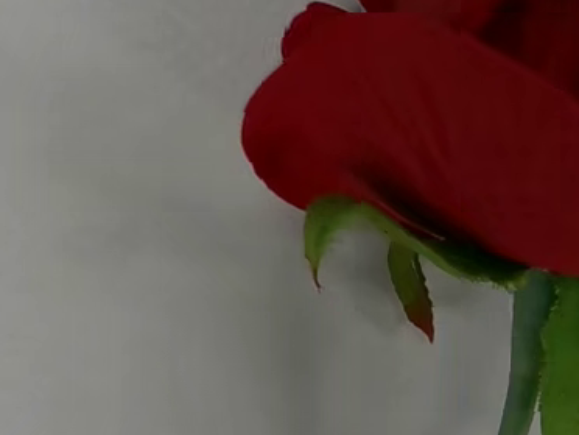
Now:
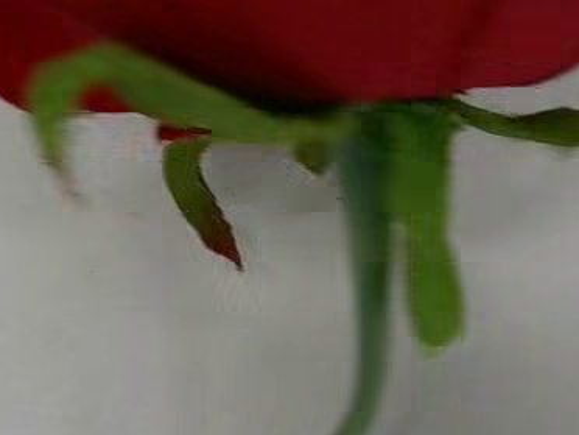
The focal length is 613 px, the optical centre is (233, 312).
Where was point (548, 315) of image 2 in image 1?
out of view
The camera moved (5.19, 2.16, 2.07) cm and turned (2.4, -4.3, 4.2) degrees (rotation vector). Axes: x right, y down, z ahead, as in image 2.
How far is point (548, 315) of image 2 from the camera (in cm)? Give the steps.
In image 1: out of view, so can't triangulate
Depth by eye ≈ 11.6 cm
